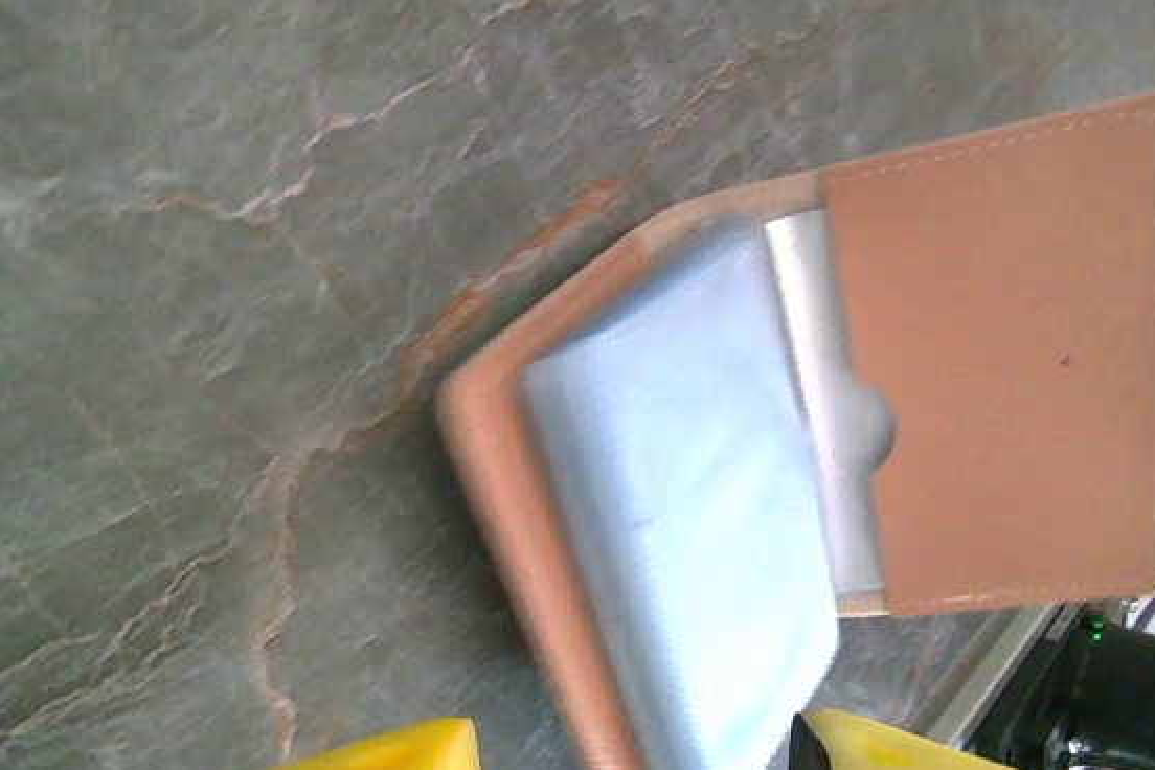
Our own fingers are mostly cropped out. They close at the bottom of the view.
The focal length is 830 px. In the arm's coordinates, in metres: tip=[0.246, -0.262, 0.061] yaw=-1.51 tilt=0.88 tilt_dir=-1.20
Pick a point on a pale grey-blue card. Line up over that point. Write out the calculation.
Pale grey-blue card: pixel (676, 551)
Spot straight below the gripper: (395, 636)
Offset right in the picture ≈ 0.035 m
Offset up in the picture ≈ 0.010 m
Picture right, in the arm's axes = (cos(yaw), sin(yaw)) = (cos(-1.51), sin(-1.51)) = (0.061, -0.998)
Picture up, in the arm's axes = (-sin(yaw), cos(yaw)) = (0.998, 0.061)
Move = offset right * picture right + offset up * picture up = 0.035 * (0.061, -0.998) + 0.010 * (0.998, 0.061) = (0.012, -0.034) m
Target = tip + move = (0.246, -0.262) + (0.012, -0.034) = (0.258, -0.296) m
Length of the move = sqrt(0.012^2 + (-0.034)^2) = 0.036 m
Lined up to begin with (within 0.02 m)? 0.036 >= 0.02, so no
